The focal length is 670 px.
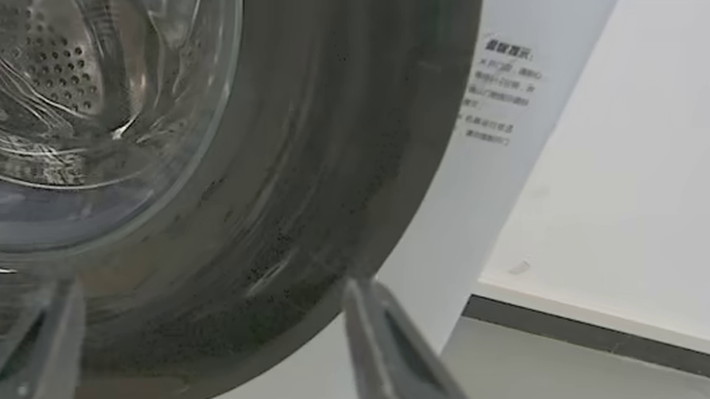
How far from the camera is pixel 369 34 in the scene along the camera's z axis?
0.966ft

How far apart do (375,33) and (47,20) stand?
0.656ft

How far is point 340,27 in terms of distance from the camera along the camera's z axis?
297 millimetres

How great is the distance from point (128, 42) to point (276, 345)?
191 millimetres

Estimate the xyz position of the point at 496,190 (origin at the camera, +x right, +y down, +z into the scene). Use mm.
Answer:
(69, -4, 369)

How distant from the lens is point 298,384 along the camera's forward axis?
0.429m

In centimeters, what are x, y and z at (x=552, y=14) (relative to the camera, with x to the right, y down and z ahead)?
(8.5, -8.2, 33.3)

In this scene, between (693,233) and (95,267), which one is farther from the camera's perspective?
(693,233)

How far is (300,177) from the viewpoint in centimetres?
32.6

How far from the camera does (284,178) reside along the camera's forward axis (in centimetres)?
32.9

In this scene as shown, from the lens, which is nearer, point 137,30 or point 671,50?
point 137,30

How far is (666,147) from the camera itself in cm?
101.2

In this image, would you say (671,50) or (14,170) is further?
(671,50)

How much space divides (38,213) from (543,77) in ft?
0.942

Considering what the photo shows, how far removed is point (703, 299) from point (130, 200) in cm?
99.6

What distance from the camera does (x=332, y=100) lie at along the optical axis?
1.017ft

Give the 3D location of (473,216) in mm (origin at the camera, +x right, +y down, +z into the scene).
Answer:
(59, 9, 374)

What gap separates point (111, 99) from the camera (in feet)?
1.261

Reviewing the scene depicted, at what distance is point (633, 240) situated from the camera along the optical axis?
1.074 m

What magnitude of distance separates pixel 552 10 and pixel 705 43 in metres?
0.712

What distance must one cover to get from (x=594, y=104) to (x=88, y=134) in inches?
29.90
